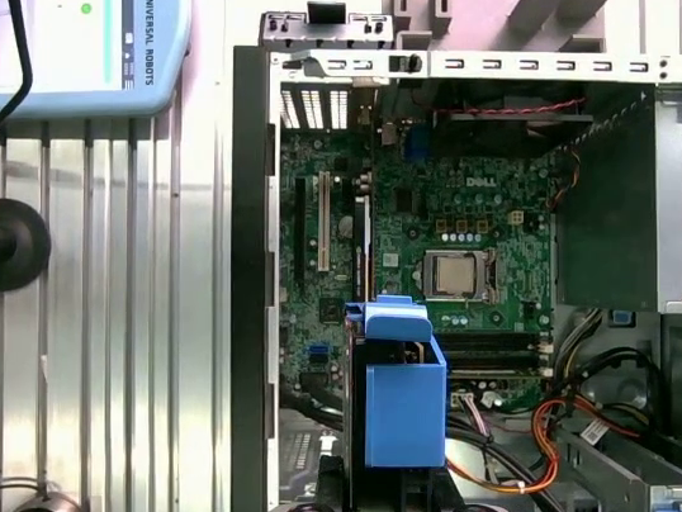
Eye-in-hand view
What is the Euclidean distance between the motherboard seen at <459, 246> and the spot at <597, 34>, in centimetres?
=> approximately 24.1 cm
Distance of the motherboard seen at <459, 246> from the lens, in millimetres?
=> approximately 441 mm
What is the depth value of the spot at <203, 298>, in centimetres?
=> approximately 45.9 cm
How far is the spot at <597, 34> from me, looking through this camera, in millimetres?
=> approximately 466 mm
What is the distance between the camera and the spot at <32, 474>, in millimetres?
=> approximately 450 mm
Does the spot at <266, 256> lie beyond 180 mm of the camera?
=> yes
